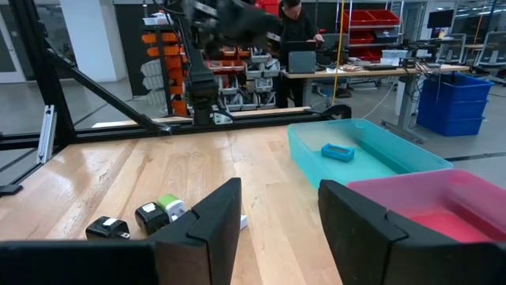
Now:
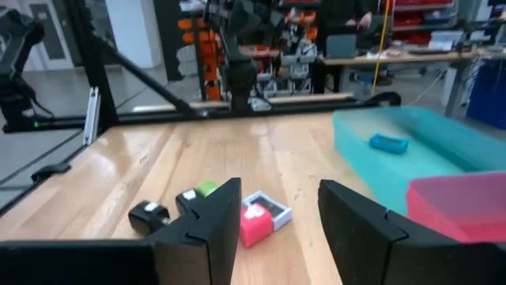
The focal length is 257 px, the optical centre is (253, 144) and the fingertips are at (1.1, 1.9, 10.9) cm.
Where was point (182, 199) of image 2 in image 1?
[141, 212]
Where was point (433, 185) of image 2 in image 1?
[370, 187]
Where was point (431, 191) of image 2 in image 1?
[369, 192]
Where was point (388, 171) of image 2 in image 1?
[337, 177]
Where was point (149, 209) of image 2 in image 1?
[107, 224]
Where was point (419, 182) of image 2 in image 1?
[358, 184]
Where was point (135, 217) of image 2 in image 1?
[93, 233]
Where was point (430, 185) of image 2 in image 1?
[368, 187]
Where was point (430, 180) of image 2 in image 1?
[367, 182]
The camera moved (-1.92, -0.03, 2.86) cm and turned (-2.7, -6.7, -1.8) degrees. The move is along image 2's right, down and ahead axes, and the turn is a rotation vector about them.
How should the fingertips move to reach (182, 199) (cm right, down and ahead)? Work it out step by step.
Match in image 1: (141, 212)
Lens distortion: small
Without the rotation = (141, 212) rotated by (2.7, 6.7, 1.8) degrees = (174, 194)
Parallax in x = 174 - 182 = -8 px, too small to triangulate
Depth ~ 33.6 cm
Right of the camera = (x - centre x) * depth / focal length = (182 - 253) * 33.6 / 257 = -9.3 cm
Down from the camera = (y - centre y) * depth / focal length = (199 - 144) * 33.6 / 257 = 7.2 cm
Offset = (right, down, depth) - fingertips = (-9.3, 7.2, 33.6) - (1.1, 1.9, 10.9) = (-10.4, 5.3, 22.7) cm
Between the fingers? no
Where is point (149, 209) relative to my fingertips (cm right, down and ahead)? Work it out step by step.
Match in image 1: (107, 224)
Lens distortion: small
Without the rotation = (107, 224) rotated by (2.7, 6.7, 1.8) degrees = (144, 203)
Parallax in y = 203 - 209 = -6 px, too small to triangulate
Depth ~ 31.9 cm
Right of the camera ~ -13.1 cm
Down from the camera ~ 8.1 cm
Offset = (right, down, depth) - fingertips = (-13.1, 8.1, 31.9) - (1.1, 1.9, 10.9) = (-14.2, 6.2, 21.0) cm
Between the fingers? no
